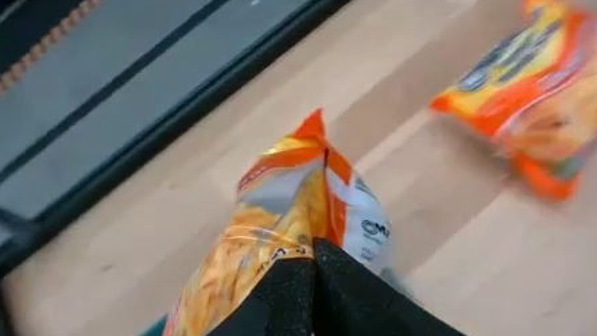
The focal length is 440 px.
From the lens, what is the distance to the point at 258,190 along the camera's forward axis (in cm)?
14.1

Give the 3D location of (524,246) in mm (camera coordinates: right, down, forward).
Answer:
(160, 56, 320)

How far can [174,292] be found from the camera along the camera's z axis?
1.175 ft

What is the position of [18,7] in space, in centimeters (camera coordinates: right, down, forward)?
(-143.9, -82.4, 214.1)

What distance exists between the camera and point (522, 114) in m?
0.326

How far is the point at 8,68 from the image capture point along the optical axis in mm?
1874

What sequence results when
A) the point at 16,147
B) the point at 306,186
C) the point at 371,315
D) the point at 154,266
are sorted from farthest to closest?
the point at 16,147 → the point at 154,266 → the point at 306,186 → the point at 371,315

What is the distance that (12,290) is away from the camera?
39.2cm

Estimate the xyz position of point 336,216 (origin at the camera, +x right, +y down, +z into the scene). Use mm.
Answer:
(11, 15, 137)

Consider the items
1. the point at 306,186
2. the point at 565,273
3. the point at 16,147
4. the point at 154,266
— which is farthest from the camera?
the point at 16,147

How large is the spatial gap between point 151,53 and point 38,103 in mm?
513

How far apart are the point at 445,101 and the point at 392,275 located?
14.2 cm

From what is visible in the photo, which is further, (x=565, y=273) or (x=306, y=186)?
(x=565, y=273)

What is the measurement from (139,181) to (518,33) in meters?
0.365

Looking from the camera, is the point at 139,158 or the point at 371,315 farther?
the point at 139,158

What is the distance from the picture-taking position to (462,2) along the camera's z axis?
44.4 centimetres

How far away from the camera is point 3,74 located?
185.4 cm

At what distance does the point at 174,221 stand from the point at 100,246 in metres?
0.077

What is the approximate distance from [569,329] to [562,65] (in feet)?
0.617

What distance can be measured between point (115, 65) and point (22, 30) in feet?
2.233

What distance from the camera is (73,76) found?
5.730 feet

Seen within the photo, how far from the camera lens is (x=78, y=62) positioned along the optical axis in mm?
1781

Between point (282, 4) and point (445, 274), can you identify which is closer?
point (445, 274)
